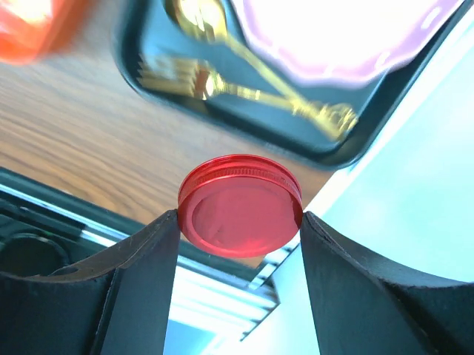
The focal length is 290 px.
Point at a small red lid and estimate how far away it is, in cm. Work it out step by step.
Location: (241, 208)
Endpoints: (178, 206), (301, 206)
Apparent size = 301 - 178 = 123 px
Actual size ≈ 5.9 cm
Depth = focal length · actual size / apparent size = 290 · 5.9 / 123 = 13.9 cm
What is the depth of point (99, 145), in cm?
28.1
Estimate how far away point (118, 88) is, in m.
0.259
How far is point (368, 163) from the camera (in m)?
0.336
